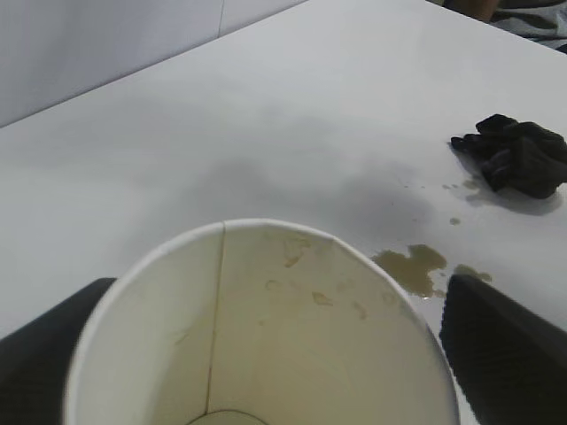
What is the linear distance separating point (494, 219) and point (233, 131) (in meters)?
0.213

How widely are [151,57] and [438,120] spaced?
0.271 metres

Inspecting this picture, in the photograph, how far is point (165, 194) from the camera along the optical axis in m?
0.303

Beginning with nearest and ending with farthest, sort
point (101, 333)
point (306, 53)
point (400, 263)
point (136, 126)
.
point (101, 333), point (400, 263), point (136, 126), point (306, 53)

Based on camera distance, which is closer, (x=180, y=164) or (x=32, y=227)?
(x=32, y=227)

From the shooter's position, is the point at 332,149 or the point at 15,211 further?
the point at 332,149

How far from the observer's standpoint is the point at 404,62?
505 mm

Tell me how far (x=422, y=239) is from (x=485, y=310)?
0.220 metres

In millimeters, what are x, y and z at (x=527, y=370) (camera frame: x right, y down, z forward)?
(45, 32, 87)

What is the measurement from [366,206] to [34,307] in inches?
8.45

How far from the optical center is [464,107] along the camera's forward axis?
1.510 feet

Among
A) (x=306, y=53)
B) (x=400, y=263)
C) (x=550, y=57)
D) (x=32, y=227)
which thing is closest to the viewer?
(x=32, y=227)

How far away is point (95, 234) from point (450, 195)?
25.7cm

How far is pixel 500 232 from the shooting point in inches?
13.31

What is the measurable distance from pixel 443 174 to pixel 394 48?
215 millimetres

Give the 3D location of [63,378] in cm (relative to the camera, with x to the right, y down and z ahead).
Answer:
(-4.5, 3.6, 9.2)

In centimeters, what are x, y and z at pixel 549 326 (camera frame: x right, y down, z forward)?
(5.3, 2.6, 9.3)

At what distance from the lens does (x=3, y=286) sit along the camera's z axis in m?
0.234

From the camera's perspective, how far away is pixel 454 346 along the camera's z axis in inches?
4.65

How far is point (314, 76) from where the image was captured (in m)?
0.450

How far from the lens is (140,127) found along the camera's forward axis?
349 mm

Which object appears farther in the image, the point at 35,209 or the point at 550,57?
the point at 550,57

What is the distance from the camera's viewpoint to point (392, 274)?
28.9 centimetres
